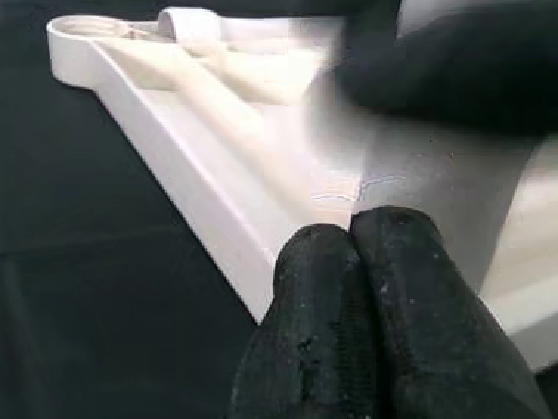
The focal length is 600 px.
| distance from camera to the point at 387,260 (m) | 0.08 |
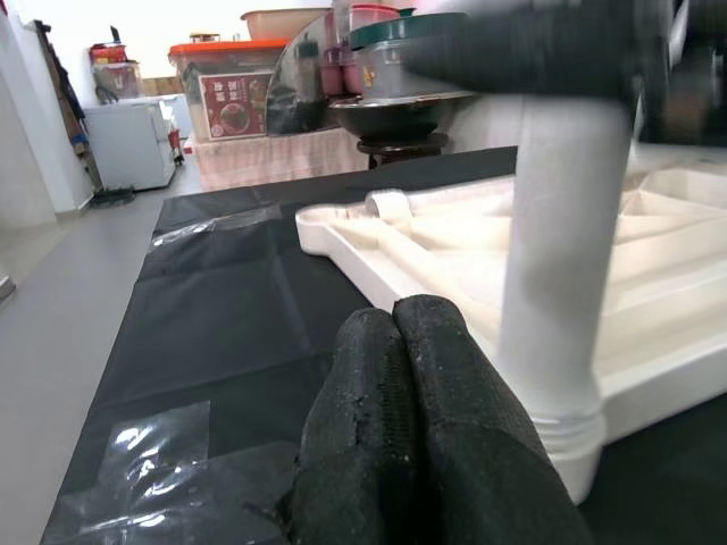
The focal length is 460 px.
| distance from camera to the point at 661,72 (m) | 0.12 |
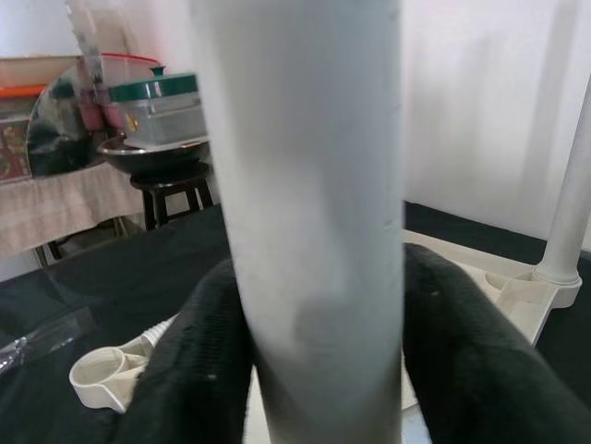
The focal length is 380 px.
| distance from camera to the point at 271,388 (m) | 0.07 |
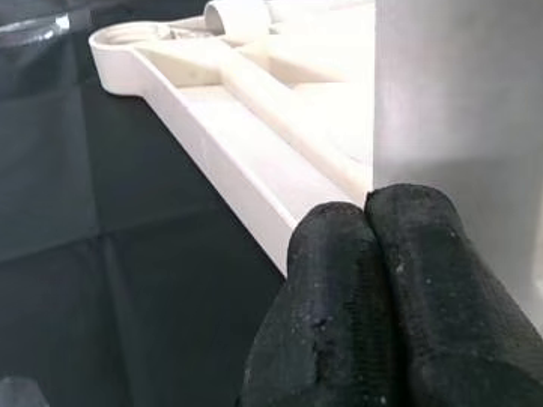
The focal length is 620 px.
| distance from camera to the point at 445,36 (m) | 0.10 |
